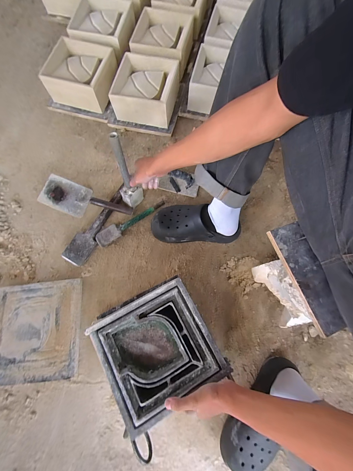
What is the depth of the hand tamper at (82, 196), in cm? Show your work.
Endpoints: (46, 180), (131, 214)
Physical span ≈ 29.9 cm
Apparent span = √((131 - 46)² + (214 - 180)²) = 92 px
Focal length ≈ 200 px
Distance from the camera = focal length × physical span / apparent span = 200 × 29.9 / 92 = 65.0 cm
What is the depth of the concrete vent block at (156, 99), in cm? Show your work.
Endpoints: (150, 56), (138, 124)
Physical span ≈ 26.0 cm
Apparent span = √((150 - 138)² + (124 - 56)²) = 69 px
Distance from the camera = focal length × physical span / apparent span = 200 × 26.0 / 69 = 75.4 cm
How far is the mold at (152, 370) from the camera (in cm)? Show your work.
Endpoints: (84, 332), (151, 448)
Physical span ≈ 29.4 cm
Apparent span = √((151 - 84)² + (448 - 332)²) = 134 px
Distance from the camera = focal length × physical span / apparent span = 200 × 29.4 / 134 = 43.9 cm
